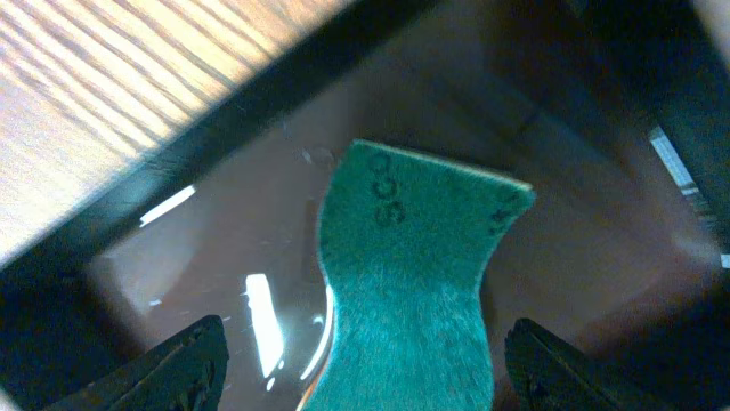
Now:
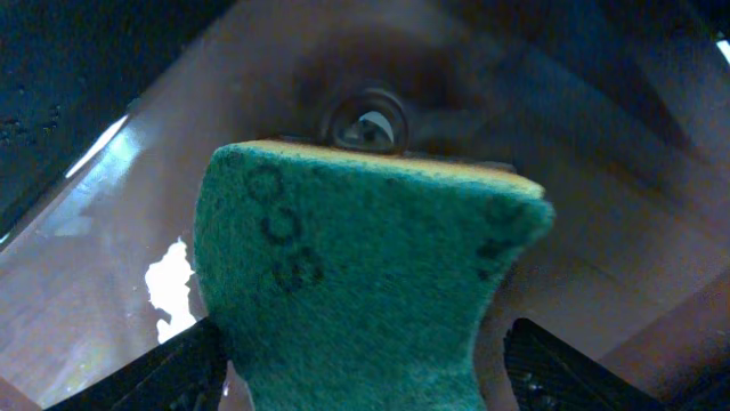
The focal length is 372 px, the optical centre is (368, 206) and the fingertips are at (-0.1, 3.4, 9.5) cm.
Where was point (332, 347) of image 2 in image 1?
[402, 263]
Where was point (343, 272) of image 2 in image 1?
[416, 218]
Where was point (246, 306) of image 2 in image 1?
[350, 236]
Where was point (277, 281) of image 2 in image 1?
[376, 220]
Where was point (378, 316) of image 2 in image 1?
[431, 247]
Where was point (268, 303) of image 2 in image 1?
[368, 233]
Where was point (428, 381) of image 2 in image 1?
[452, 298]
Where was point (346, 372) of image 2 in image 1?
[407, 281]
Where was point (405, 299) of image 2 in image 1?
[446, 239]
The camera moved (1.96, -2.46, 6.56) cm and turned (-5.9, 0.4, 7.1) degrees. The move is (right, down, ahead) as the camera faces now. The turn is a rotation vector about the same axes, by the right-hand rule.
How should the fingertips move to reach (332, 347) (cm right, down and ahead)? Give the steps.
Same point in image 1: (402, 263)
Lens distortion: small
Corrected for the turn = (402, 263) rotated by (5.9, -0.4, -7.1) degrees = (403, 220)
Disparity in y = 220 - 347 = -127 px
Pixels from centre = 220 - 206 = 14 px
Depth = (focal length × move down - pixels from centre × move ahead) / disparity = (372 × (-2.46) - 14 × 6.56) / (-127) = (-915.12 - 91.84) / (-127) = -1006.96 / (-127) = 7.9 cm
Right of the camera = (x - centre x) × depth / focal length = (332 - 368) × 7.9 / 372 = -0.8 cm
Down from the camera = (y - centre y) × depth / focal length = (347 - 206) × 7.9 / 372 = 3.0 cm
Offset = (right, down, depth) - fingertips = (-0.8, 3.0, 7.9) - (-0.1, 3.4, 9.5) = (-0.7, -0.4, -1.6) cm
Would closing now pinch that exact spot? yes
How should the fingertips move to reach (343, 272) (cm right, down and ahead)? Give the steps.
Same point in image 1: (416, 218)
Lens distortion: small
Corrected for the turn = (416, 218) rotated by (5.9, -0.4, -7.1) degrees = (412, 174)
Disparity in y = 174 - 272 = -98 px
Pixels from centre = 174 - 206 = -32 px
Depth = (focal length × move down - pixels from centre × move ahead) / disparity = (372 × (-2.46) - (-32) × 6.56) / (-98) = (-915.12 - (-209.92)) / (-98) = -705.2 / (-98) = 7.2 cm
Right of the camera = (x - centre x) × depth / focal length = (343 - 368) × 7.2 / 372 = -0.5 cm
Down from the camera = (y - centre y) × depth / focal length = (272 - 206) × 7.2 / 372 = 1.3 cm
Offset = (right, down, depth) - fingertips = (-0.5, 1.3, 7.2) - (-0.1, 3.4, 9.5) = (-0.4, -2.1, -2.3) cm
Would closing now pinch that exact spot? no
